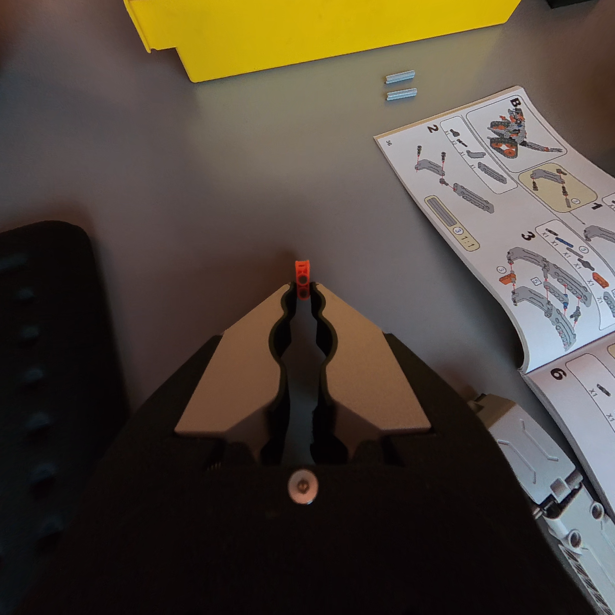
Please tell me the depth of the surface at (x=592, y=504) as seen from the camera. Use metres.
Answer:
About 0.111m from the camera.
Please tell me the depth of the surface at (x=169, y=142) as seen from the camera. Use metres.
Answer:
About 0.182m from the camera.
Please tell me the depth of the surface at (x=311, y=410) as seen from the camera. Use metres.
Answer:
About 0.140m from the camera.
